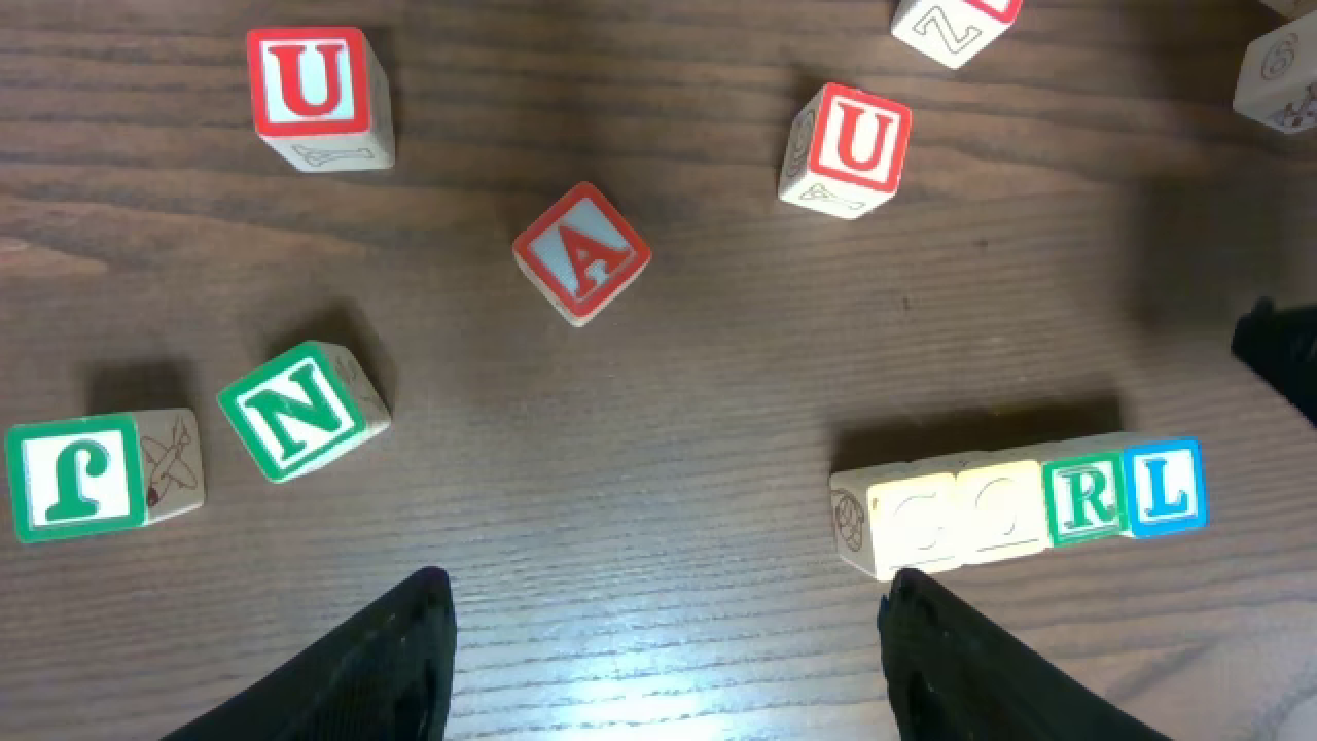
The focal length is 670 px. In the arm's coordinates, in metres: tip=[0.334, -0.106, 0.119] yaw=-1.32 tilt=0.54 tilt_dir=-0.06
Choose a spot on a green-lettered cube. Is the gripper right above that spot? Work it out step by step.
Green-lettered cube: pixel (303, 408)
Spot straight below the gripper: (590, 494)
Error right in the picture ~ -0.079 m
Error up in the picture ~ 0.029 m
Picture right, in the arm's axes = (cos(yaw), sin(yaw)) = (cos(-1.32), sin(-1.32)) = (0.248, -0.969)
Picture up, in the arm's axes = (-sin(yaw), cos(yaw)) = (0.969, 0.248)
Move = error right * picture right + error up * picture up = -0.079 * (0.248, -0.969) + 0.029 * (0.969, 0.248) = (0.009, 0.084) m
New position = tip + move = (0.334, -0.106) + (0.009, 0.084) = (0.343, -0.022) m
Length of the move = sqrt(0.009**2 + 0.084**2) = 0.084 m
Lined up (within 0.02 m)? 0.084 >= 0.02, so no
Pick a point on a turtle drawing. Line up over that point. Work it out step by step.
Turtle drawing: pixel (848, 513)
Spot straight below the gripper: (590, 494)
Error right in the picture ~ 0.084 m
Error up in the picture ~ -0.005 m
Picture right, in the arm's axes = (cos(yaw), sin(yaw)) = (cos(-1.32), sin(-1.32)) = (0.248, -0.969)
Picture up, in the arm's axes = (-sin(yaw), cos(yaw)) = (0.969, 0.248)
Move = error right * picture right + error up * picture up = 0.084 * (0.248, -0.969) + (-0.005) * (0.969, 0.248) = (0.016, -0.083) m
New position = tip + move = (0.334, -0.106) + (0.016, -0.083) = (0.350, -0.189) m
Length of the move = sqrt(0.016**2 + (-0.083)**2) = 0.085 m
Already lined up (within 0.02 m)? 0.085 >= 0.02, so no
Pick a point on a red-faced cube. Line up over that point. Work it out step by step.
Red-faced cube: pixel (322, 114)
Spot straight below the gripper: (590, 494)
Error right in the picture ~ -0.076 m
Error up in the picture ~ 0.108 m
Picture right, in the arm's axes = (cos(yaw), sin(yaw)) = (cos(-1.32), sin(-1.32)) = (0.248, -0.969)
Picture up, in the arm's axes = (-sin(yaw), cos(yaw)) = (0.969, 0.248)
Move = error right * picture right + error up * picture up = -0.076 * (0.248, -0.969) + 0.108 * (0.969, 0.248) = (0.086, 0.100) m
New position = tip + move = (0.334, -0.106) + (0.086, 0.100) = (0.420, -0.006) m
Length of the move = sqrt(0.086**2 + 0.100**2) = 0.132 m
Already lined up (within 0.02 m)? 0.132 >= 0.02, so no
